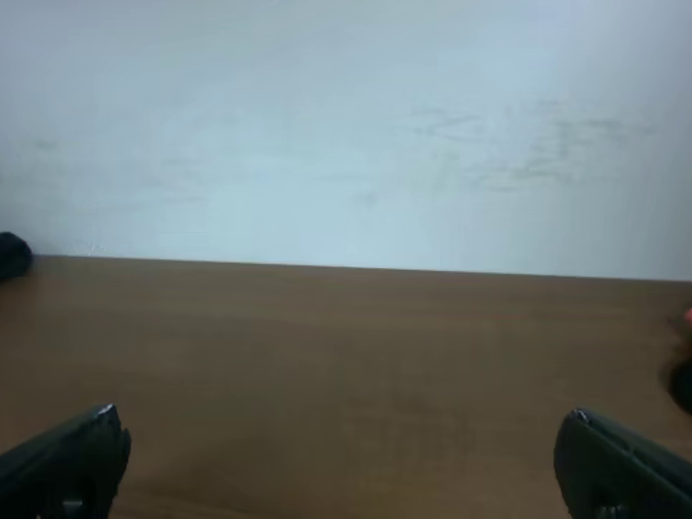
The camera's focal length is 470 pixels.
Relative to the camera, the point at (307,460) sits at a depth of 0.34 meters.
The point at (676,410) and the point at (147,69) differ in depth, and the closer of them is the point at (676,410).
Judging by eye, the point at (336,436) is 0.36 meters from the camera.
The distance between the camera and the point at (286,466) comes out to 0.34 meters.
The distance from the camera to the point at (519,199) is 0.57 meters.
